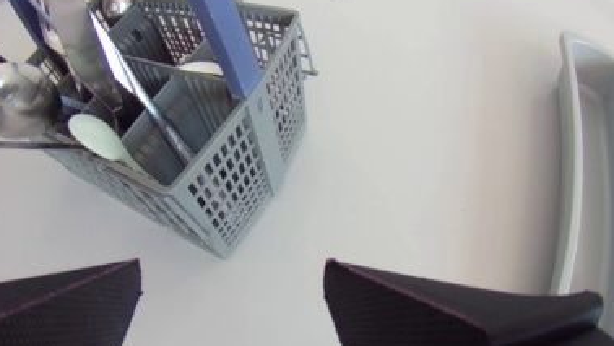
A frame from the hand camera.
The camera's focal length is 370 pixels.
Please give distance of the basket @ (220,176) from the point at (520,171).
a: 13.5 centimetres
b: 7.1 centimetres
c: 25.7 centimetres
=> c: 25.7 centimetres
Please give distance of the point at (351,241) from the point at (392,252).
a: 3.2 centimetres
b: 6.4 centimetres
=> a: 3.2 centimetres
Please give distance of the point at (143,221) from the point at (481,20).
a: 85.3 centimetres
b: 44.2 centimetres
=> b: 44.2 centimetres
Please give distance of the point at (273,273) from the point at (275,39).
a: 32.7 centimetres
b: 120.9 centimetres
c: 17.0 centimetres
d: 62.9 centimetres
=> c: 17.0 centimetres
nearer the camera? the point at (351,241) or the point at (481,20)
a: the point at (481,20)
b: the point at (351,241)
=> b: the point at (351,241)
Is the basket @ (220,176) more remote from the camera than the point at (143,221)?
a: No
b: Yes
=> a: No
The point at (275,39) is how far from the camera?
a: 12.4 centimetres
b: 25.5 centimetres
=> b: 25.5 centimetres
